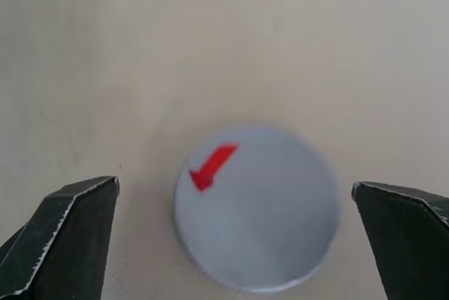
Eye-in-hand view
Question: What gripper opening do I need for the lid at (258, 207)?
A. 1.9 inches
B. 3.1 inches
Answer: A.

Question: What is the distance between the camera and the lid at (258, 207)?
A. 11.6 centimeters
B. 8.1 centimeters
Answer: A.

